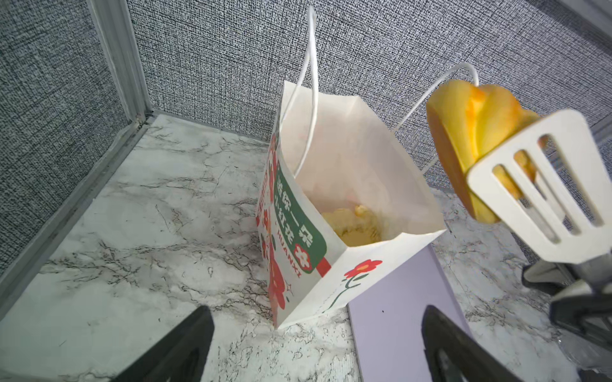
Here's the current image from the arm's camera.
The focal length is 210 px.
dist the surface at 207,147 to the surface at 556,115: 53 cm
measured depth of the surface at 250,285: 35 cm
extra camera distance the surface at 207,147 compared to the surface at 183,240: 13 cm
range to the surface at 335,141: 34 cm
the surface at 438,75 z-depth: 51 cm
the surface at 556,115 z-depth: 10 cm
